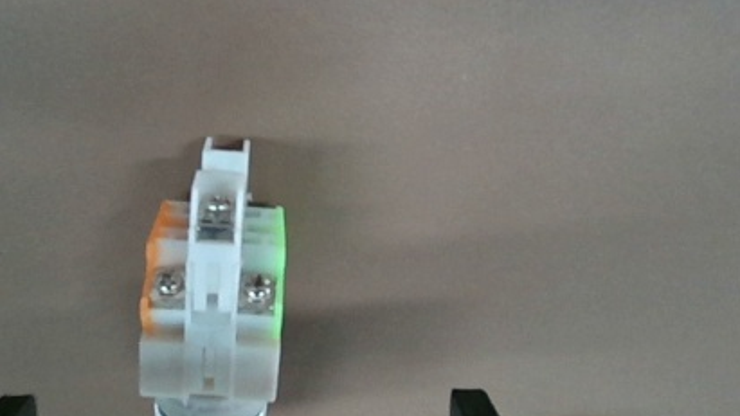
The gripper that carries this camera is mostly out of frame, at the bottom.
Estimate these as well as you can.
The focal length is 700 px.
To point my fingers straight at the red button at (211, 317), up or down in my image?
Up
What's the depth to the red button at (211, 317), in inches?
5.7 inches
